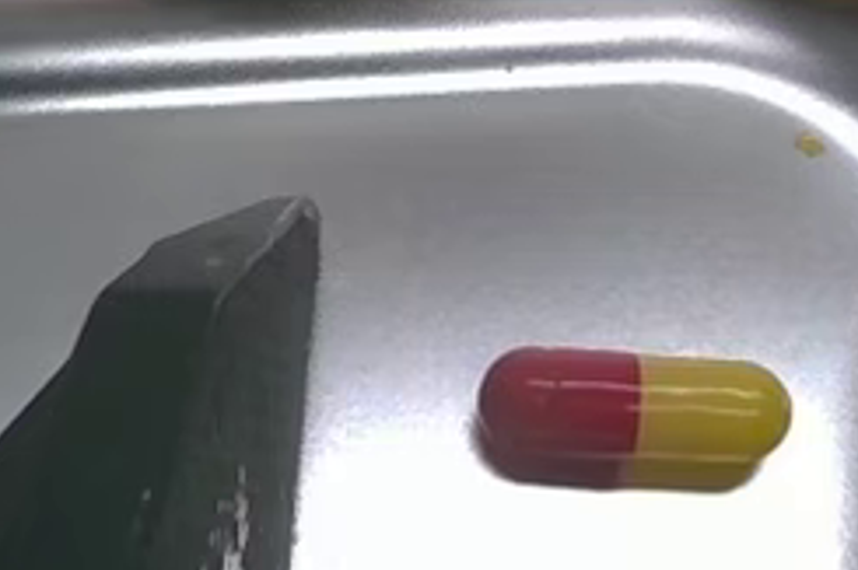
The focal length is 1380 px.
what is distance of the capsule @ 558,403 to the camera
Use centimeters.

9.5 centimeters

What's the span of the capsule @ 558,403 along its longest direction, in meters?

0.022 meters

